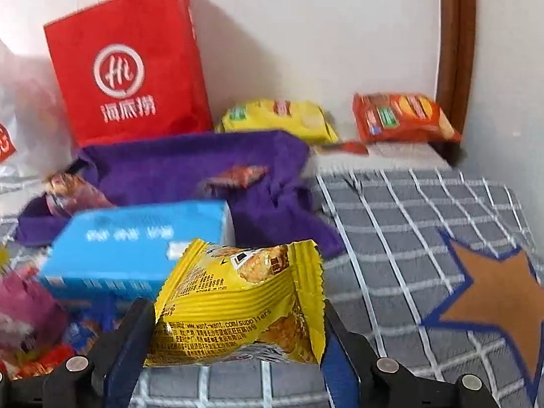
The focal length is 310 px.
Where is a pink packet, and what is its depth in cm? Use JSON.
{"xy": [8, 314], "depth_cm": 18.2}
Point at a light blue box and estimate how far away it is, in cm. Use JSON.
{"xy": [137, 244], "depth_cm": 22.3}
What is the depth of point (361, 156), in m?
0.419
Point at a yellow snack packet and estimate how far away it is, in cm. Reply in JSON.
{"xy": [241, 310], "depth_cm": 8.6}
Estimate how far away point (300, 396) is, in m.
0.174
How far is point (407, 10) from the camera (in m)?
0.379
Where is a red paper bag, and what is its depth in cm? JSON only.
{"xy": [128, 67], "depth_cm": 39.4}
